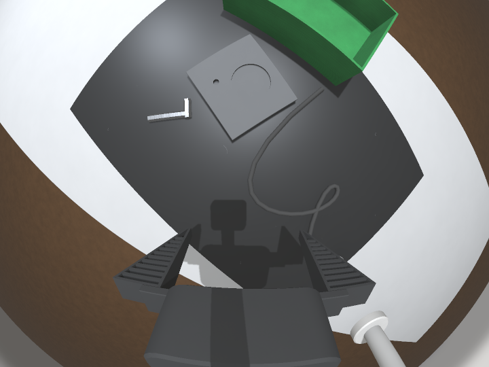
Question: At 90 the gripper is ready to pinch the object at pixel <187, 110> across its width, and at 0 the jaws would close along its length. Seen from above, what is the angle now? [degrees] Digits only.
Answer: 3

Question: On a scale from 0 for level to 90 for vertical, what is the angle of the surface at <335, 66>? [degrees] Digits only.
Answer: 90

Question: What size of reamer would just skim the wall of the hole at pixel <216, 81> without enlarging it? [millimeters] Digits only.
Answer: 7

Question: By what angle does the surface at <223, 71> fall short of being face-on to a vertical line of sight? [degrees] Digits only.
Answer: 0

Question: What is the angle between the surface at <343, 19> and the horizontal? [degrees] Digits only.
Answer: 0

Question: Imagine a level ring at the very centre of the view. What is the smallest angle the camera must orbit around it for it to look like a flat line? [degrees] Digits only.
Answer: 79

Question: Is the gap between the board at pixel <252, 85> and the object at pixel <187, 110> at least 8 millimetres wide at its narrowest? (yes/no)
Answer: yes

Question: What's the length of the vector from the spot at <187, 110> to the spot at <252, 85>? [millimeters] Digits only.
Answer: 84

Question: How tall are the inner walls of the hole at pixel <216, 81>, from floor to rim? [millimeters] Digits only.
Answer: 7

